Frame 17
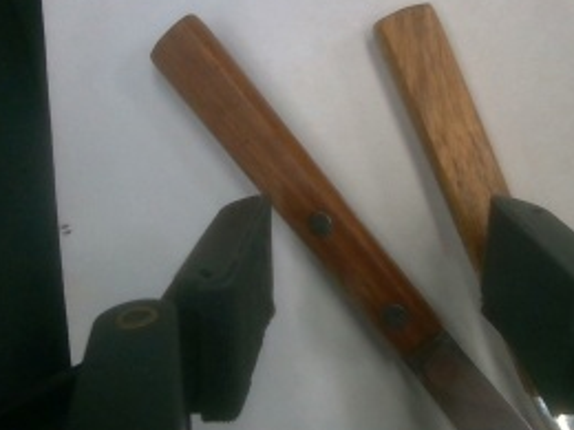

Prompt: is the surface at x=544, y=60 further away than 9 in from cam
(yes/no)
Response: No

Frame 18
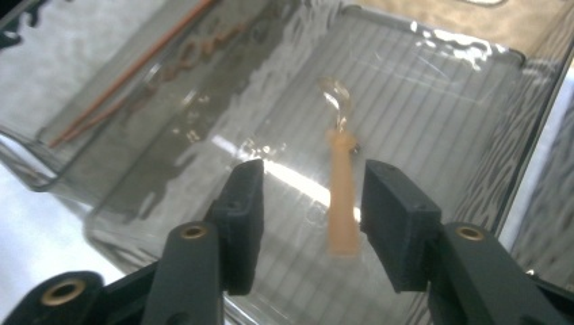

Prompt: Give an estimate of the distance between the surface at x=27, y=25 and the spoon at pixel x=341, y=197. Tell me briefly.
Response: Straight line: 10.9 in.

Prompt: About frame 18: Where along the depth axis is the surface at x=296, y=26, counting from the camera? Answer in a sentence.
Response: It's about 9.4 in away.

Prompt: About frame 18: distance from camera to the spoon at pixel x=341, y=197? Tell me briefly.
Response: About 7.6 in from the camera.

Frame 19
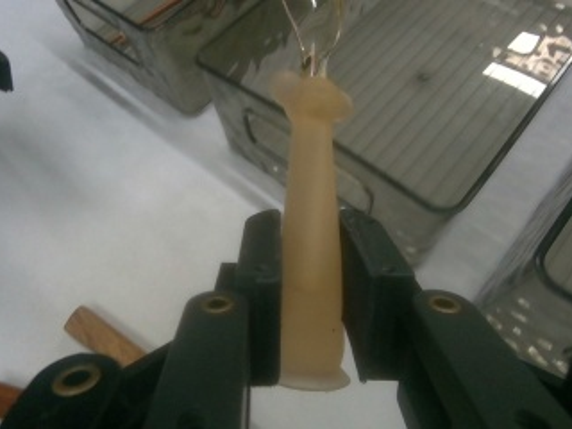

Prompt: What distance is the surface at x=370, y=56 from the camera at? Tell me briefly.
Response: 11.6 in, roughly.

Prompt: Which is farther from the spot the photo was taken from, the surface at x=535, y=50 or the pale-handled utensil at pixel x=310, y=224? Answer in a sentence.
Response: The farther one is the surface at x=535, y=50.

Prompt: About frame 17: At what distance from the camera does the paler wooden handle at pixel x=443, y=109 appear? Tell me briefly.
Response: Estimated at 4.4 in.

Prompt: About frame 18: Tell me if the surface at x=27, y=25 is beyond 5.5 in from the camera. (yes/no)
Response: Yes

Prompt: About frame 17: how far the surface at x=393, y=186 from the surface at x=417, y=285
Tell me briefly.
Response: Straight line: 1.0 in.

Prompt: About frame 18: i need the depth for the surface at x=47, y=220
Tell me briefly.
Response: Approximately 9.2 in.

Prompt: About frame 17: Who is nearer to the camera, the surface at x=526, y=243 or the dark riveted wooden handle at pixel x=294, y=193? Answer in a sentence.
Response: The surface at x=526, y=243 is the nearer one.

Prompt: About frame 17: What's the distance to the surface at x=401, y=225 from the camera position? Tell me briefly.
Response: 4.8 in or so.

